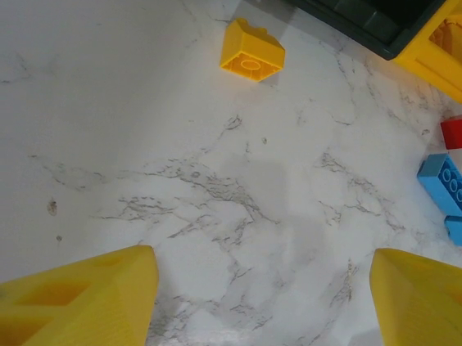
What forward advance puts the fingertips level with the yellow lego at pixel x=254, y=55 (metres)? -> 0.13m
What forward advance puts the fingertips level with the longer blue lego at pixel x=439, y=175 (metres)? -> 0.20m
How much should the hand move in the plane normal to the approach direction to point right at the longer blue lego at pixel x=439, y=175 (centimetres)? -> right: 17cm, down: 9cm
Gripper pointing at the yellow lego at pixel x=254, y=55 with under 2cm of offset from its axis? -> nope
